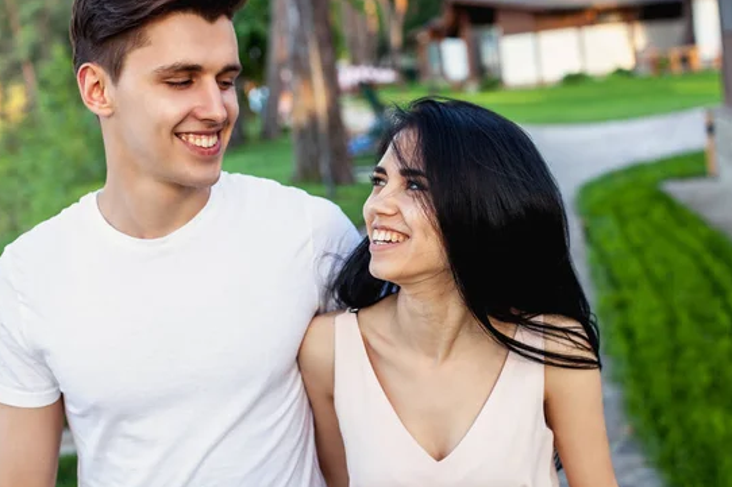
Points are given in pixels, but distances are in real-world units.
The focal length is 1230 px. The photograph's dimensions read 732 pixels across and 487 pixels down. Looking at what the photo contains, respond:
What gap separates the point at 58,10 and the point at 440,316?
32768mm

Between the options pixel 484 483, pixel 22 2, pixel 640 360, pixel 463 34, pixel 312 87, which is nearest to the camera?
pixel 484 483

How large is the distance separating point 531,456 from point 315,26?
49.5ft

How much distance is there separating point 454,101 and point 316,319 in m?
0.55

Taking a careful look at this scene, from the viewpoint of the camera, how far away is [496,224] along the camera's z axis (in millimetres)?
2424

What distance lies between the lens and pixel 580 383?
2.43 metres

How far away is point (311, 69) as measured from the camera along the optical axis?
17.6 m

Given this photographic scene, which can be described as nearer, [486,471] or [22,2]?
[486,471]

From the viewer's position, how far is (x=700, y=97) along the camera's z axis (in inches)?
1170

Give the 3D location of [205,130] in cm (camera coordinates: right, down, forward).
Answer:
(-33, -23, 252)

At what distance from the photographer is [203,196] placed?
265 cm

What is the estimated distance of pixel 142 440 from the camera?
250 centimetres

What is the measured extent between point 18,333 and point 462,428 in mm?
912

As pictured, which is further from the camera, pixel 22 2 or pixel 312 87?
pixel 22 2

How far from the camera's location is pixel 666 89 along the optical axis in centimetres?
3353

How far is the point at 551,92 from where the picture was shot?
38.4 metres

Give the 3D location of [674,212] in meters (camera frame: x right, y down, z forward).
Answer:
(3.31, -0.33, 13.19)

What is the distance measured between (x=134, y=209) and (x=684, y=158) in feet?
55.1

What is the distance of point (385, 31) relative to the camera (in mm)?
65539

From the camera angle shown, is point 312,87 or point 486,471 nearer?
point 486,471

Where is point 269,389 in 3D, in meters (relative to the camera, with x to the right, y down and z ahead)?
(-0.20, 0.30, 2.54)

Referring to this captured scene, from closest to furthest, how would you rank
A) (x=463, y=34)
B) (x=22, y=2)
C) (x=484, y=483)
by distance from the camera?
(x=484, y=483)
(x=22, y=2)
(x=463, y=34)

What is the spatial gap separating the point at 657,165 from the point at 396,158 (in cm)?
1614
